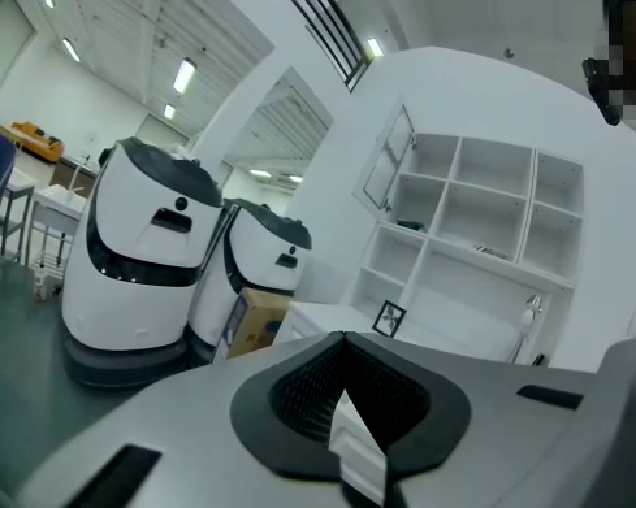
The spot at [275, 105] vs the spot at [264, 307]: how much deeper into the scene is the first, in centimeters? Number only.
Answer: 149
In this picture, how far from the camera is the spot at [182, 134], in centimeters? Number only.
Answer: 481
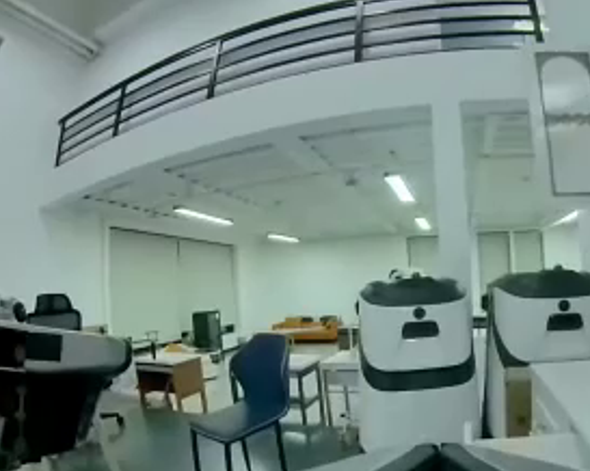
The spot at [240, 290] vs the spot at [176, 424]: how much deeper into the scene is the first, in centimeters? Number only.
Answer: 444
In this picture, how far from the camera is the spot at [517, 294], in centimeters? Number only.
Answer: 115
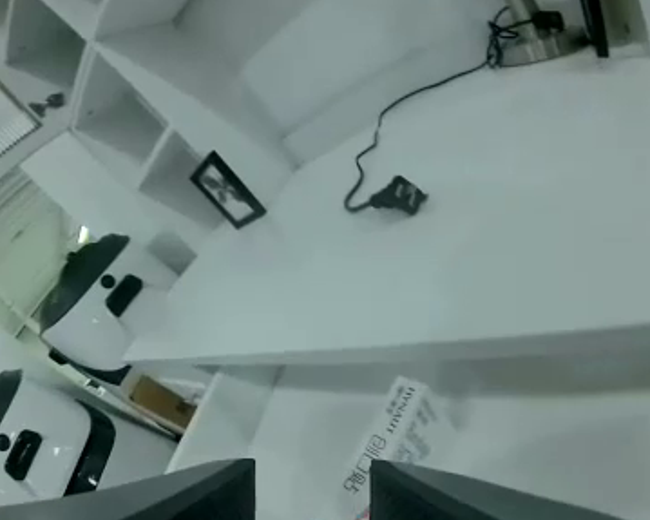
In this picture, how far from the camera is the spot at [448, 250], in centimeters? Number only.
Answer: 15
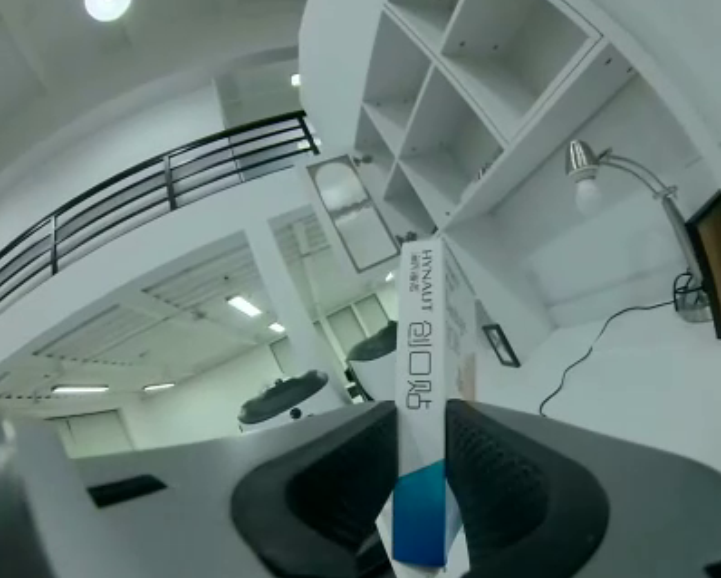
In this picture, how far from the camera is the spot at [560, 410], in centimeters? Number only.
Answer: 40
